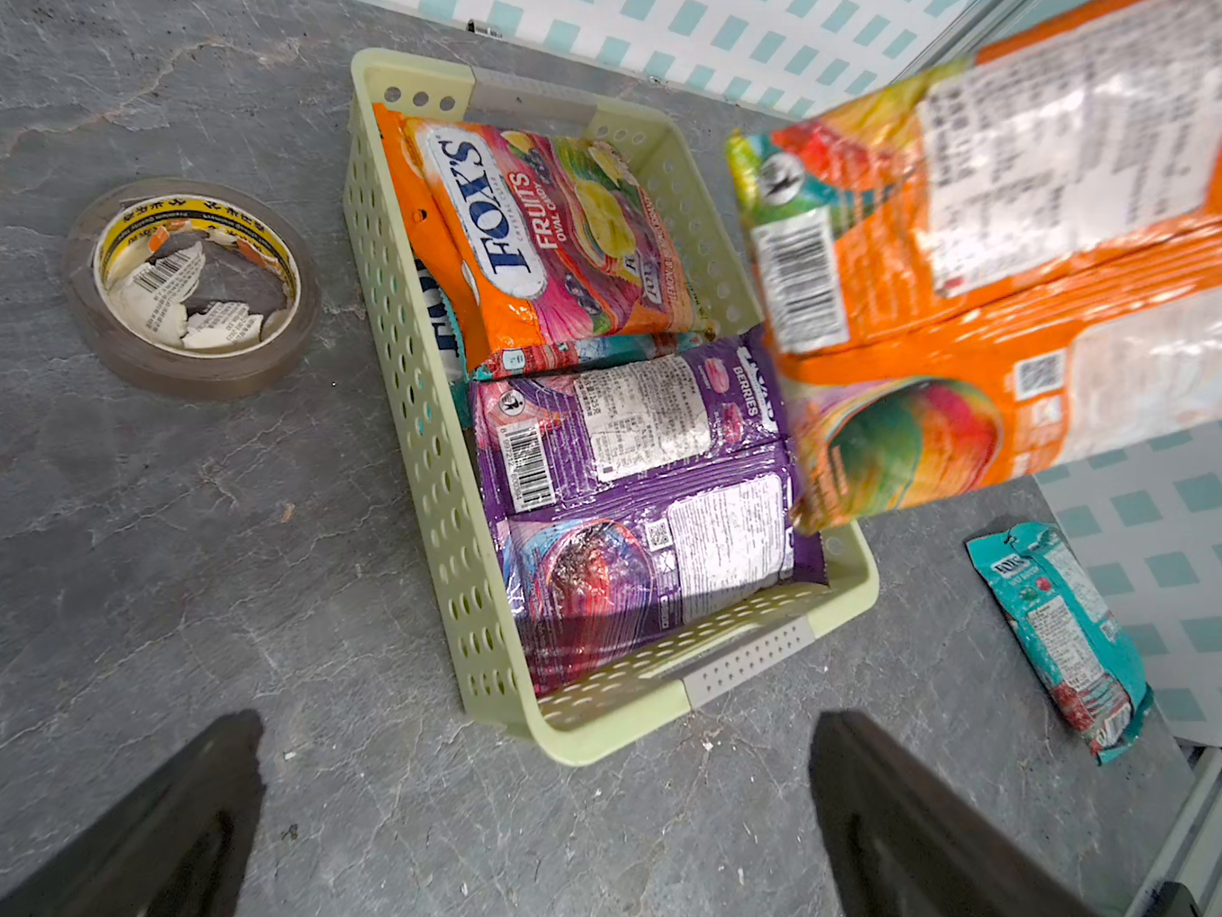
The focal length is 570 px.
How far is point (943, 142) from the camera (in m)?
0.15
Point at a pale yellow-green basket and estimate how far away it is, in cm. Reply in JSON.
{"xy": [591, 741], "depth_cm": 18.9}
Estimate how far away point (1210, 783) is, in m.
0.51
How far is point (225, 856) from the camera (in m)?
0.09
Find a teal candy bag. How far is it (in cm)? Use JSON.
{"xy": [1056, 628], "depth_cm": 46.2}
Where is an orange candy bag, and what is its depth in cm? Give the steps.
Pixel: (1032, 267)
Edge pixels: (1014, 37), (1130, 444)
Size in pixels = sqrt((1130 - 1014)**2 + (444 - 37)**2) = 423 px
Actual size ~ 11.2 cm
Distance = focal length * actual size / size in pixels = 570 * 11.2 / 423 = 15.1 cm
